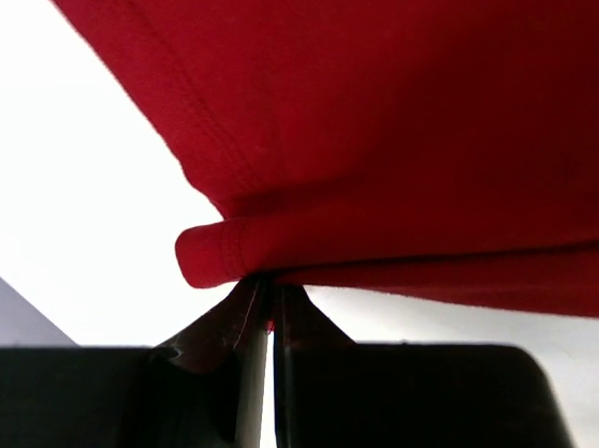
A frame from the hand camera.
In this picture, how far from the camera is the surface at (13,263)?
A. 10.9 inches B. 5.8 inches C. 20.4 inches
A
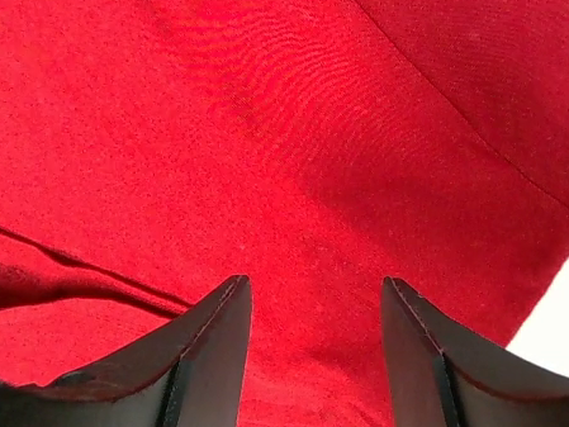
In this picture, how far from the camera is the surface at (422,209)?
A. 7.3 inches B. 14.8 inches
A
